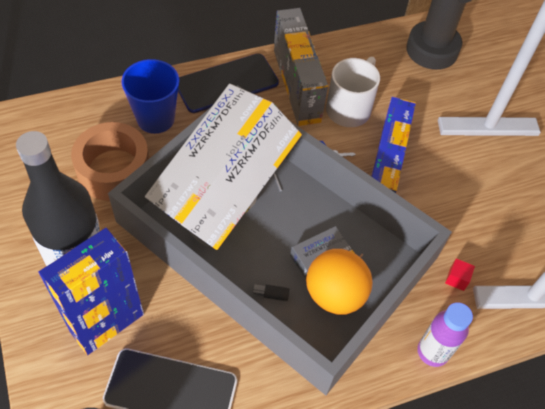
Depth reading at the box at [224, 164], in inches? Roughly 32.4 inches
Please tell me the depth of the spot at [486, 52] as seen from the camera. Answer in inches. Roughly 47.0 inches
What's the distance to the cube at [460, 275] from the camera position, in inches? Roughly 36.5 inches
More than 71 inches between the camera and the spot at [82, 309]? No
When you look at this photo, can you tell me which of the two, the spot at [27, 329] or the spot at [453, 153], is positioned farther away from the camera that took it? The spot at [453, 153]
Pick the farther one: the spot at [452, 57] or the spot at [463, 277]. The spot at [452, 57]
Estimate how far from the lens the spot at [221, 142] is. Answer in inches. Roughly 33.3 inches
